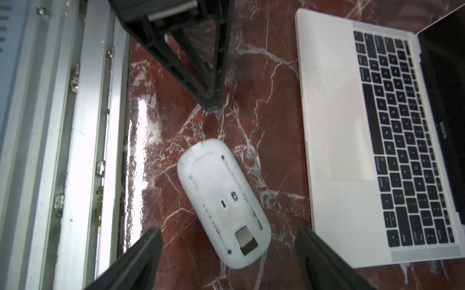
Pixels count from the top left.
Which is closer to the hand's fingertips, the laptop near (x=327, y=126) or the upturned white mouse near (x=214, y=181)?
The upturned white mouse.

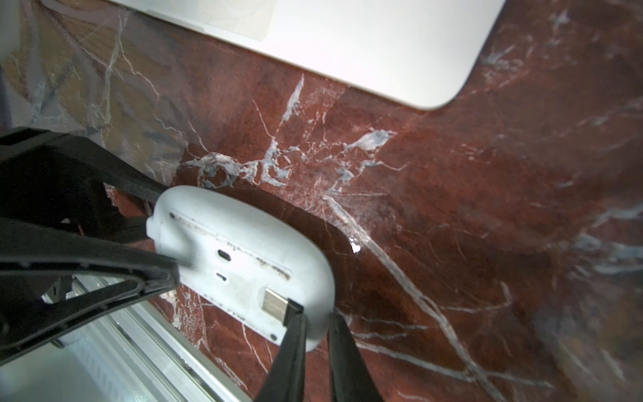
Which is closer to the hand's fingertips, the upturned mouse near (x=243, y=244) or the laptop near (x=347, y=45)?
The upturned mouse.

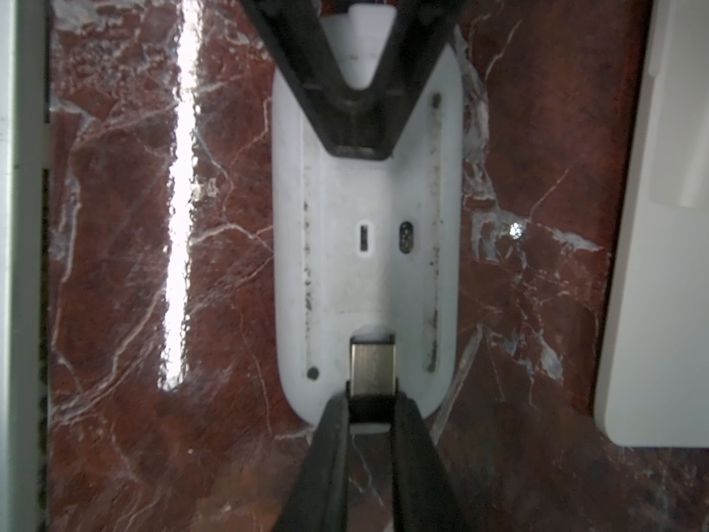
Which is closer to the hand's fingertips, the white mouse near (x=365, y=246) or the receiver near (x=372, y=369)?
The receiver.

